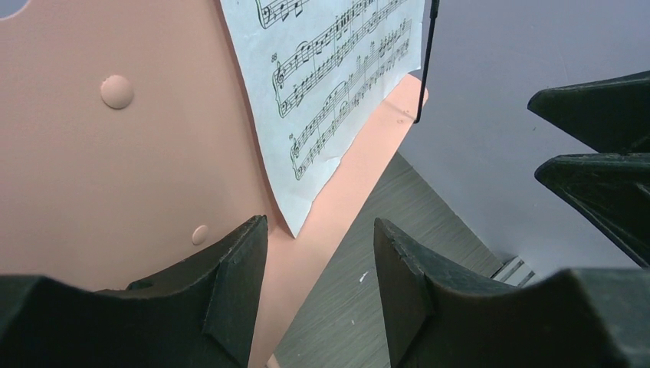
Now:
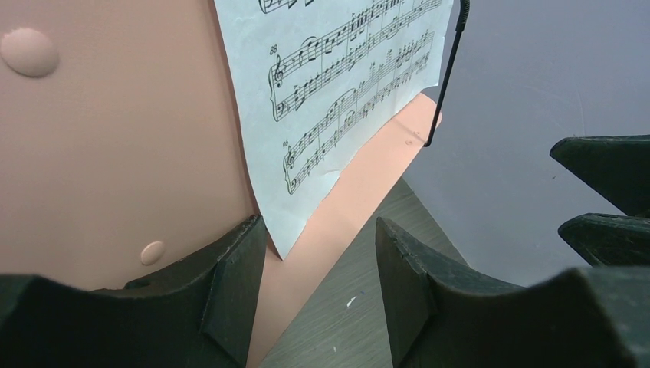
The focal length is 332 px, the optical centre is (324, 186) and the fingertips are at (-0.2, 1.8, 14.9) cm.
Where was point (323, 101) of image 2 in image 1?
[319, 96]
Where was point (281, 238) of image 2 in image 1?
[292, 219]
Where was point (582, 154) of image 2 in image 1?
[556, 104]
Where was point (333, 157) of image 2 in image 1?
[332, 145]
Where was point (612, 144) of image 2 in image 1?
[583, 91]
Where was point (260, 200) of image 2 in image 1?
[274, 186]
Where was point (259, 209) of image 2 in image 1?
[273, 194]
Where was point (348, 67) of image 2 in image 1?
[337, 63]
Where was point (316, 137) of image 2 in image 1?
[316, 128]
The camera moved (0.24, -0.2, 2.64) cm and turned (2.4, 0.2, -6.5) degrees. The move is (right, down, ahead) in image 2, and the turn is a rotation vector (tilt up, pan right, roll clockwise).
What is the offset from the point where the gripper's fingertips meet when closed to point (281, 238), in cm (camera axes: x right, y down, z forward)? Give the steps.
Match in image 1: (292, 219)
Lens distortion: small
Corrected for the turn = (292, 219) rotated by (-2.4, -0.2, 6.5) degrees = (286, 229)
Disparity in y = 229 - 238 = -9 px, too small to triangulate
Depth by eye ≈ 15.7 cm
Right of the camera = (x - centre x) * depth / focal length = (281 - 324) * 15.7 / 332 = -2.0 cm
Down from the camera = (y - centre y) * depth / focal length = (238 - 186) * 15.7 / 332 = 2.5 cm
Offset = (right, down, depth) - fingertips = (-2.0, 2.5, 15.7) - (-0.2, 1.8, 14.9) = (-1.8, 0.7, 0.8) cm
Between the fingers? maybe
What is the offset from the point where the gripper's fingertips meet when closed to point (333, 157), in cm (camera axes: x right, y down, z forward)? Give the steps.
Match in image 1: (332, 145)
Lens distortion: small
Corrected for the turn = (332, 145) rotated by (-2.4, -0.2, 6.5) degrees = (335, 160)
Disparity in y = 160 - 157 = 3 px, too small to triangulate
Depth by eye ≈ 18.5 cm
Right of the camera = (x - centre x) * depth / focal length = (333 - 324) * 18.5 / 332 = 0.5 cm
Down from the camera = (y - centre y) * depth / focal length = (157 - 186) * 18.5 / 332 = -1.6 cm
Offset = (right, down, depth) - fingertips = (0.5, -1.6, 18.5) - (-0.2, 1.8, 14.9) = (0.7, -3.4, 3.6) cm
Between the fingers? no
